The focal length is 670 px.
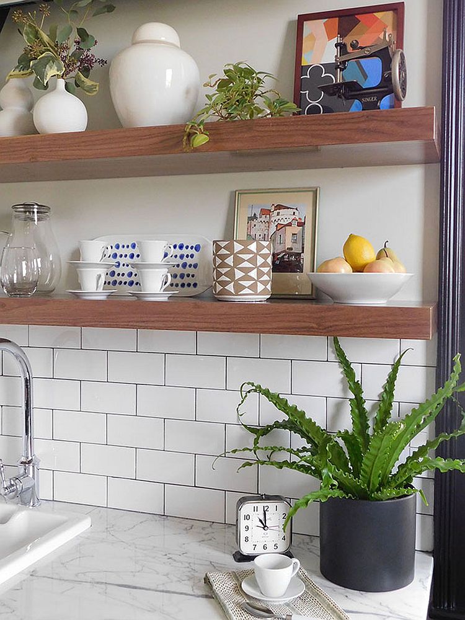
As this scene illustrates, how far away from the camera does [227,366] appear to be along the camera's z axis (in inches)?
66.0

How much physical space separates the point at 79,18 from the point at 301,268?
35.7 inches

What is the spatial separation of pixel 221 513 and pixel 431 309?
778 millimetres

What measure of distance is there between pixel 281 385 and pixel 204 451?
0.86 ft

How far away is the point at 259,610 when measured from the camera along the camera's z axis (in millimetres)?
1223

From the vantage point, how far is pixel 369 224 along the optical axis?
5.11ft

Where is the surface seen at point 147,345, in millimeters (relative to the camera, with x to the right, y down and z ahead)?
(-221, 93, 1746)

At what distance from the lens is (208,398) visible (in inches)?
66.6

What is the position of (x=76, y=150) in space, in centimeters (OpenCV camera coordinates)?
(-34, -35, 147)

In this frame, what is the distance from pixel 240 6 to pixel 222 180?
0.42m

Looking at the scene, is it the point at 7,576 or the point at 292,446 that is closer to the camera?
the point at 7,576

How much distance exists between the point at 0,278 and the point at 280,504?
0.88 m

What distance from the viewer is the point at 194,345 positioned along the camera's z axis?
1702mm

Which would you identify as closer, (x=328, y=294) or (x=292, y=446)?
(x=328, y=294)

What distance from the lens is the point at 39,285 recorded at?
170 cm

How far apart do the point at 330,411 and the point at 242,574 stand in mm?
432

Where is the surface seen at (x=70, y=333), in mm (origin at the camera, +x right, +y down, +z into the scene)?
(-442, 64, 1825)

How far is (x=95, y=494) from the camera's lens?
5.93 feet

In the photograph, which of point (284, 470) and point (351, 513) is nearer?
point (351, 513)

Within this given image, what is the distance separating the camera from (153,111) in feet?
4.86

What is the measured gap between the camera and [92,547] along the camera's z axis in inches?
60.5
